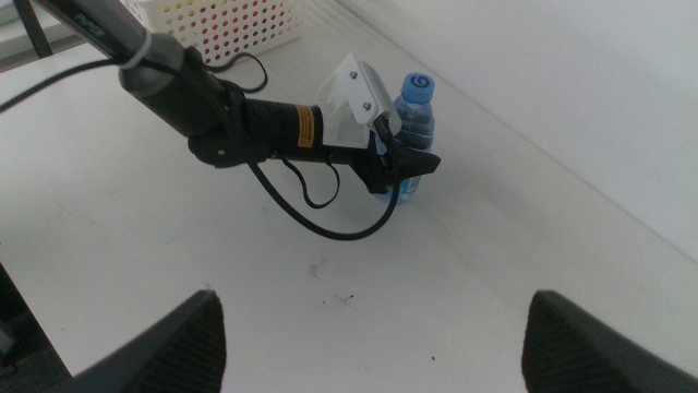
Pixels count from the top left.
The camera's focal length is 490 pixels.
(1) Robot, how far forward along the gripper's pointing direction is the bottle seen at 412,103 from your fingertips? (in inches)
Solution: 15 in
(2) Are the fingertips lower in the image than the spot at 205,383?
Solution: no
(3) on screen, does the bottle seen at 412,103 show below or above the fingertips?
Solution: above
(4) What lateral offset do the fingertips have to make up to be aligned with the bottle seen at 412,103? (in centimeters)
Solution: right by 5 cm
